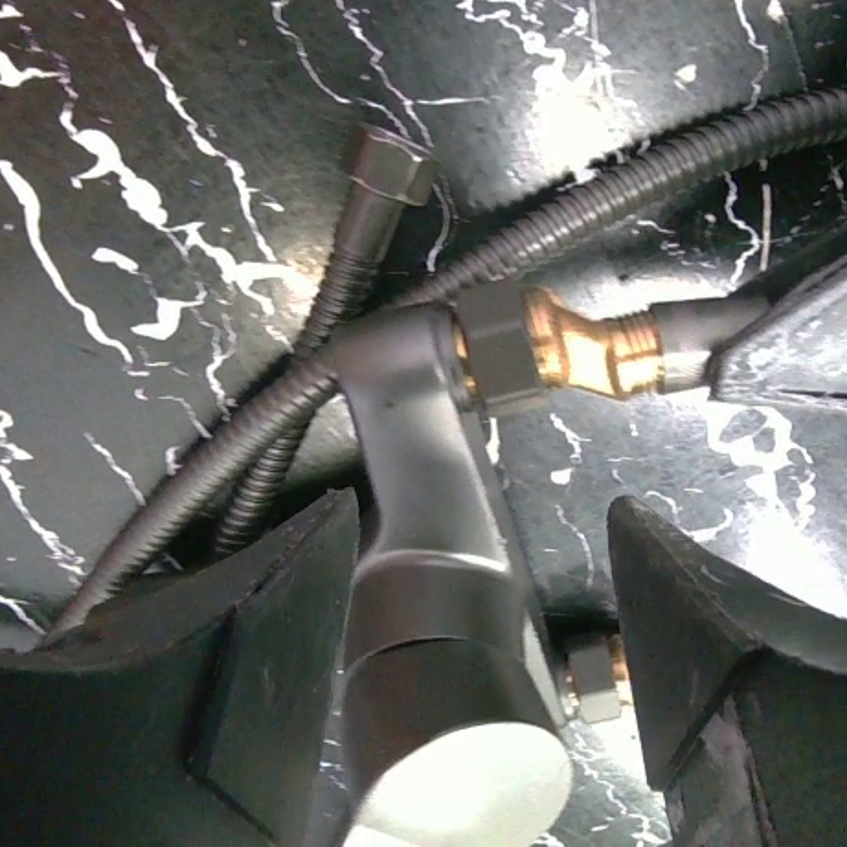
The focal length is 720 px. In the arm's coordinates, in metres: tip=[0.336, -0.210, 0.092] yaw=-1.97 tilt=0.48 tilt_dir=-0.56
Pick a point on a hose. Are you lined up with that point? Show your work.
Hose: pixel (772, 129)
Where the gripper would land: (474, 451)
Gap right in the image ≈ 0.081 m
Gap up in the image ≈ 0.073 m
Image right, in the arm's axes = (cos(yaw), sin(yaw)) = (cos(-1.97), sin(-1.97)) = (-0.389, -0.921)
Image up, in the arm's axes = (-sin(yaw), cos(yaw)) = (0.921, -0.389)
Move = gap right · image right + gap up · image up = 0.081 · (-0.389, -0.921) + 0.073 · (0.921, -0.389) = (0.036, -0.103) m
New position = tip + move = (0.336, -0.210) + (0.036, -0.103) = (0.372, -0.313) m
Distance to move = √(0.036² + (-0.103)²) = 0.109 m
Lined up (within 0.02 m)? 0.109 ≥ 0.02, so no
